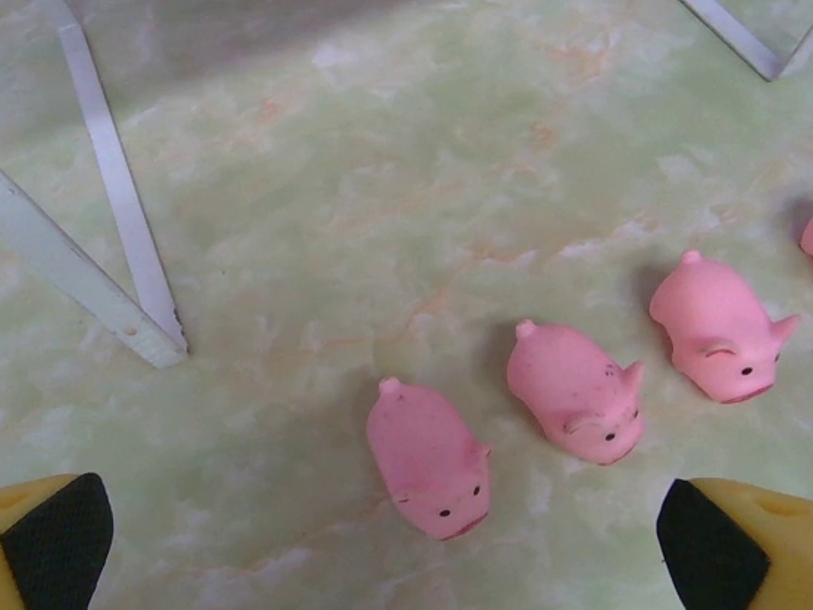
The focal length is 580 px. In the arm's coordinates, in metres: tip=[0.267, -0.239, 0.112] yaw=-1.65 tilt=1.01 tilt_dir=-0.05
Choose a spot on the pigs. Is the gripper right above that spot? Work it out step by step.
Pigs: at (427, 459)
Going straight down, the gripper lands at: (399, 532)
Gap right in the picture: about 0.009 m
Gap up in the picture: about 0.018 m
Picture right, in the arm's axes = (cos(yaw), sin(yaw)) = (cos(-1.65), sin(-1.65)) = (-0.079, -0.997)
Picture up, in the arm's axes = (-sin(yaw), cos(yaw)) = (0.997, -0.079)
Move = gap right * picture right + gap up * picture up = 0.009 * (-0.079, -0.997) + 0.018 * (0.997, -0.079) = (0.017, -0.010) m
New position = tip + move = (0.267, -0.239) + (0.017, -0.010) = (0.284, -0.249) m
Distance to move = sqrt(0.017^2 + (-0.010)^2) = 0.01972 m
Lined up (within 0.02 m)? 0.01972 < 0.02, so yes
